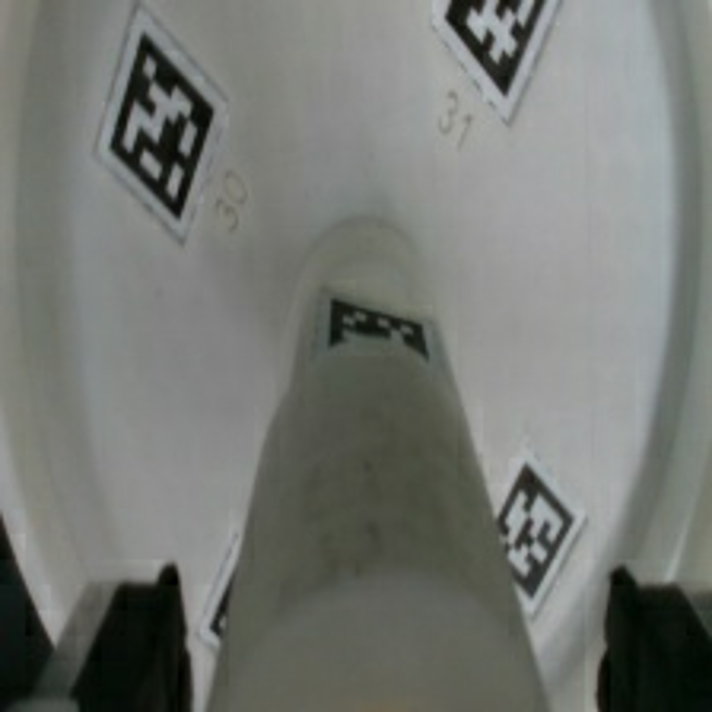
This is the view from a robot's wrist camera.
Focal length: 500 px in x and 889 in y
The spot at [109, 459]: how much farther than the spot at [328, 452]? Measure in centimetres. A rough figure will do.
8
what depth is the spot at [182, 233] at
Measure in centimetres. A rough figure will do.
14
Any idea how far the spot at [580, 389] is from the spot at [27, 208]? Measure in centimetres. A rough figure will do.
15
If you stretched a string from the spot at [328, 452] straight to the spot at [182, 233], how long would it be? Measure in centimetres. A rough figure will do.
9
distance from camera to the spot at [27, 208]? Measure in centimetres. A rough figure will do.
13
Please determine whether the spot at [370, 475] is closer to the camera than the spot at [561, 93].
Yes.
